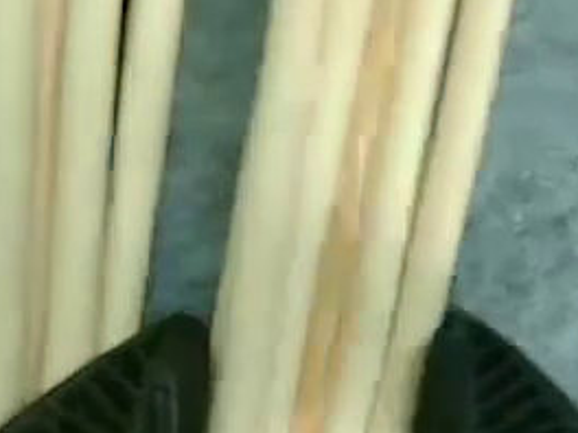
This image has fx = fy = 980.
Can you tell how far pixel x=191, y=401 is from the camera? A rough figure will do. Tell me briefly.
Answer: It's 11cm away.
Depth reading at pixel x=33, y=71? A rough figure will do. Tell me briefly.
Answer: It's about 10cm away.
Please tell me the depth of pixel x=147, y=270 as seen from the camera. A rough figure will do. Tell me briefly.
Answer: About 12cm.
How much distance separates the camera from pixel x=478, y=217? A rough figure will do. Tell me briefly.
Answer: 12cm.
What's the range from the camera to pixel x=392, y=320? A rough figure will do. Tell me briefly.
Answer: About 11cm.
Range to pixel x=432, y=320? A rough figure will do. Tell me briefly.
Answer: I'd estimate 11cm.
